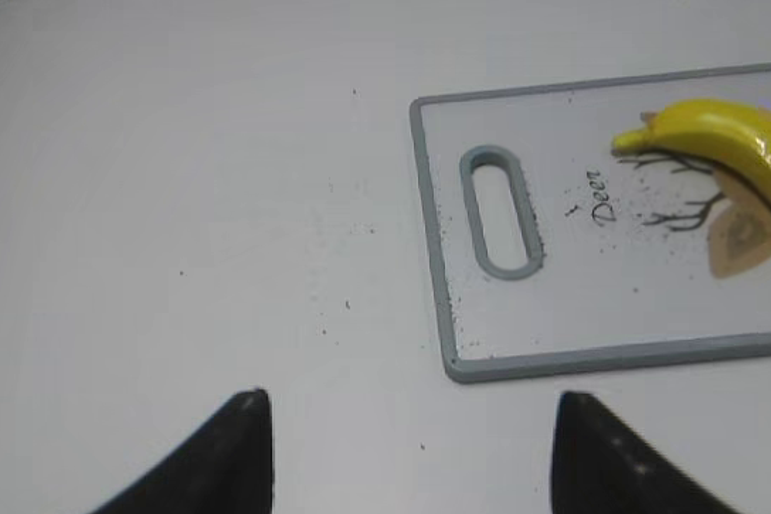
- Fingertips to the board at x=438, y=224: how far, in millimetres?
- 322 mm
